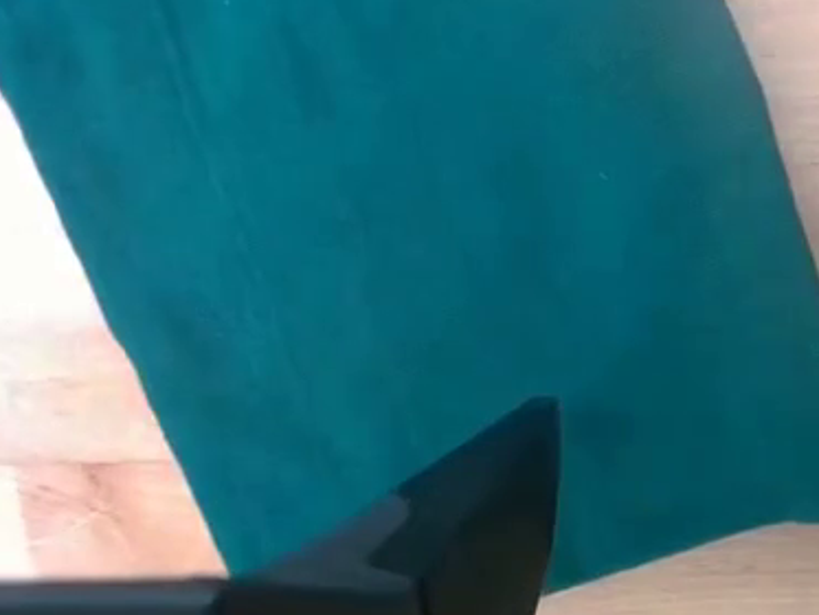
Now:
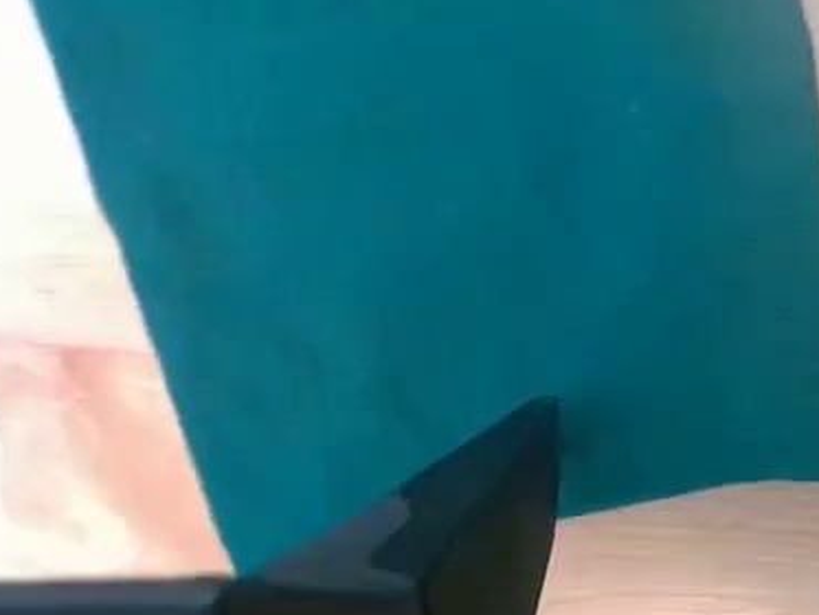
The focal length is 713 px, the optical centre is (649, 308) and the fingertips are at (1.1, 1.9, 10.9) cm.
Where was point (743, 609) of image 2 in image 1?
out of view
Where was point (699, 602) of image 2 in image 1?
out of view
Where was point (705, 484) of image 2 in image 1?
[710, 538]
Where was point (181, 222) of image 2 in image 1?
[189, 338]
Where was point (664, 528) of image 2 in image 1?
[677, 580]
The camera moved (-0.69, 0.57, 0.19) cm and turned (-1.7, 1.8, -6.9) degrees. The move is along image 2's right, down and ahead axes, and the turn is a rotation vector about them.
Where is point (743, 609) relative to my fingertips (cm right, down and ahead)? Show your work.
Same point in image 1: out of view, so can't triangulate
Depth ≈ 12.0 cm
Right of the camera = (x - centre x) × depth / focal length = (743 - 649) × 12.0 / 713 = 1.6 cm
Down from the camera = (y - centre y) × depth / focal length = (609 - 308) × 12.0 / 713 = 5.1 cm
Offset = (right, down, depth) - fingertips = (1.6, 5.1, 12.0) - (1.1, 1.9, 10.9) = (0.5, 3.2, 1.1) cm
Between the fingers? no
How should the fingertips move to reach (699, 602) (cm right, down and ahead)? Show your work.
Same point in image 1: out of view, so can't triangulate
Depth ≈ 12.1 cm
Right of the camera = (x - centre x) × depth / focal length = (699 - 649) × 12.1 / 713 = 0.8 cm
Down from the camera = (y - centre y) × depth / focal length = (602 - 308) × 12.1 / 713 = 5.0 cm
Offset = (right, down, depth) - fingertips = (0.8, 5.0, 12.1) - (1.1, 1.9, 10.9) = (-0.3, 3.1, 1.2) cm
Between the fingers? no
